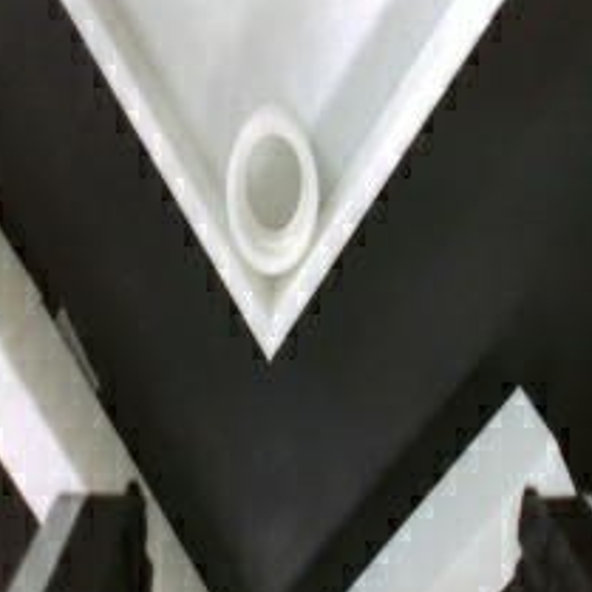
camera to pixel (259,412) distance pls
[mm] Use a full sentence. Relative to the camera, pixel (259,412) sits at a depth of 199 millimetres.
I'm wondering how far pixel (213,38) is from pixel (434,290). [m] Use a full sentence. Between pixel (434,290) and pixel (213,38), the distance is 0.107 metres.
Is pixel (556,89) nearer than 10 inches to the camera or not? yes
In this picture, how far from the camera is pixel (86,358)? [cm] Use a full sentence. From the lens, pixel (86,358) is about 19.3 centimetres away.
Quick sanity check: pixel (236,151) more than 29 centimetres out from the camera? no
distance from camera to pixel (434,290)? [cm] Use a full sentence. The camera sees pixel (434,290) at a depth of 19.0 centimetres.
